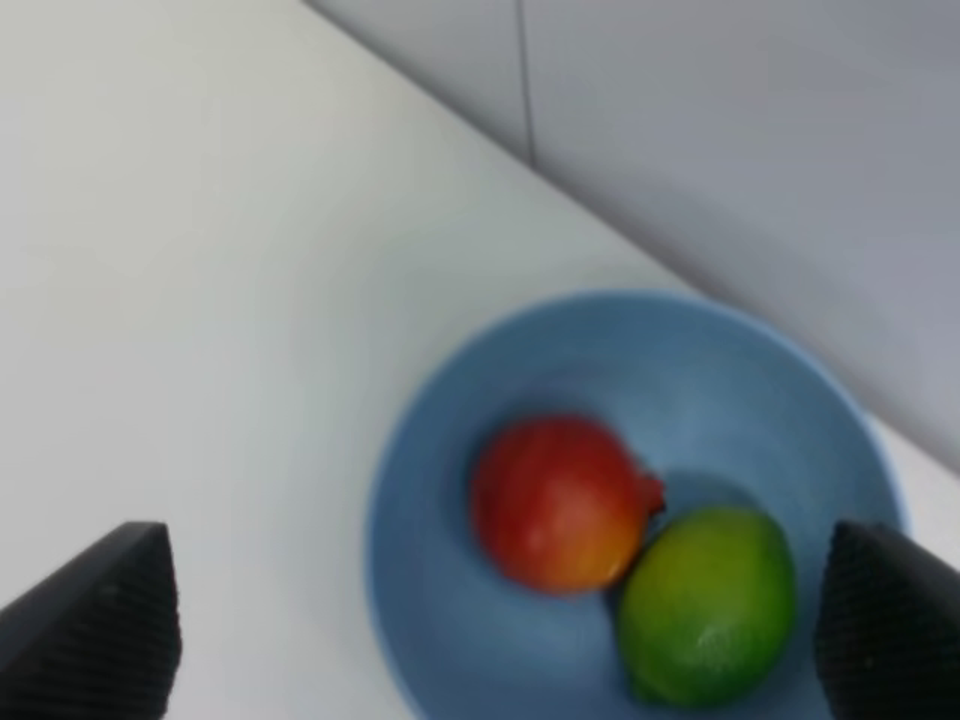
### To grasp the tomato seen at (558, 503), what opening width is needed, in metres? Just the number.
0.080

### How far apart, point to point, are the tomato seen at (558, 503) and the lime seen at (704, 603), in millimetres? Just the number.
68

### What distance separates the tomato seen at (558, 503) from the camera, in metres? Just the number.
0.374

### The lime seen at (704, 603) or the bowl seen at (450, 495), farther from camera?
bowl

